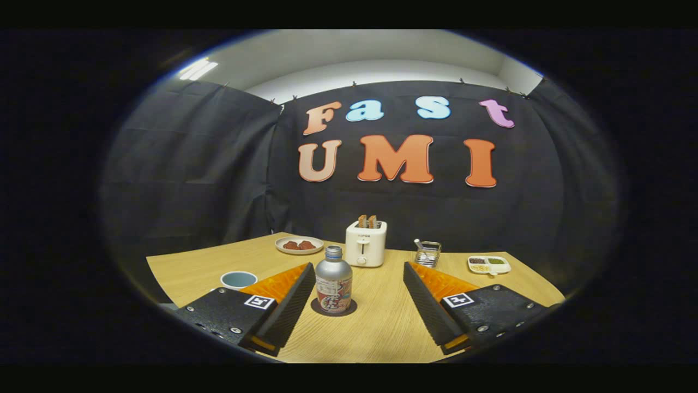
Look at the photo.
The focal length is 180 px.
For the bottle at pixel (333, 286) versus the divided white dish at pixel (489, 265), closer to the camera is the bottle.
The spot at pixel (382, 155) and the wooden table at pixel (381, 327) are 826mm apart.
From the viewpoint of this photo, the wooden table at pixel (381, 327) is 255mm away.
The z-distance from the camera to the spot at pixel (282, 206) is 1103mm.
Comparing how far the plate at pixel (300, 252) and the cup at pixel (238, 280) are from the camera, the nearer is the cup.
